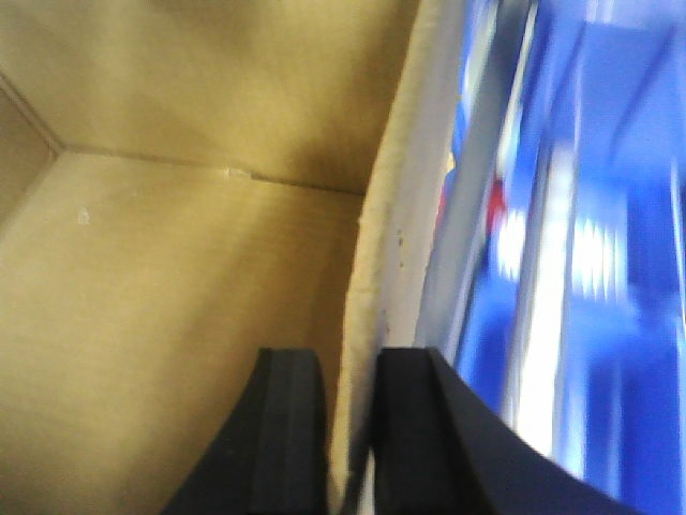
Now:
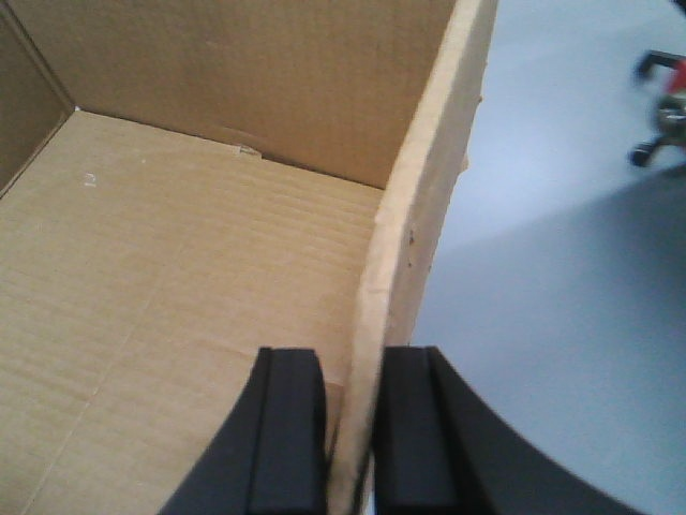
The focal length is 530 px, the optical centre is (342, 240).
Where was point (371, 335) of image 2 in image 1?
moved
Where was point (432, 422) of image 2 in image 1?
on the gripper
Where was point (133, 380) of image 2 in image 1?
out of view
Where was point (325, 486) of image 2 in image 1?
on the gripper
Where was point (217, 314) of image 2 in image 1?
[137, 451]
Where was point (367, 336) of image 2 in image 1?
moved
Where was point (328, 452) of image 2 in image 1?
on the gripper
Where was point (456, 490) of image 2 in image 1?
on the gripper
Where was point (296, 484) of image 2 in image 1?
on the gripper
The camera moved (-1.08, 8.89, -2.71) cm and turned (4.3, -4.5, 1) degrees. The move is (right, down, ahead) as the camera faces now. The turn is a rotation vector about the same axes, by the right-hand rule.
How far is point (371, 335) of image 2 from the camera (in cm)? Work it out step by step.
Match in image 1: it moved, so can't triangulate
Depth by eye ≈ 10.0 cm
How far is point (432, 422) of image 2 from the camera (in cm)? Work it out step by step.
Match in image 1: it moves with the camera, so can't triangulate
Depth by eye ≈ 8.7 cm
